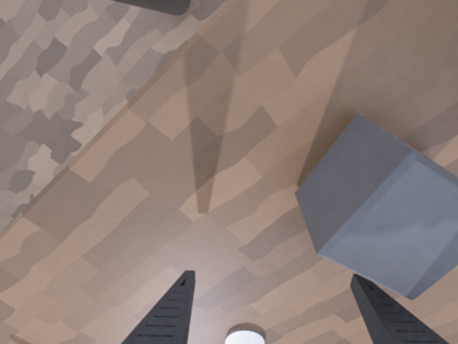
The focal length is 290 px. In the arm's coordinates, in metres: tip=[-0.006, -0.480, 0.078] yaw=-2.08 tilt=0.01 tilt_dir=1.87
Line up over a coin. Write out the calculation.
Coin: at (244, 336)
Spot straight below the gripper: (269, 256)
Offset right in the picture: about -0.009 m
Offset up in the picture: about -0.051 m
Picture right, in the arm's axes = (cos(yaw), sin(yaw)) = (cos(-2.08), sin(-2.08)) = (-0.487, -0.873)
Picture up, in the arm's axes = (-sin(yaw), cos(yaw)) = (0.873, -0.487)
Move = offset right * picture right + offset up * picture up = -0.009 * (-0.487, -0.873) + (-0.051) * (0.873, -0.487) = (-0.040, 0.033) m
Target = tip + move = (-0.006, -0.480) + (-0.040, 0.033) = (-0.046, -0.447) m
Distance to move = sqrt((-0.040)^2 + 0.033^2) = 0.052 m
Lined up before moving (within 0.02 m)? 0.052 >= 0.02, so no
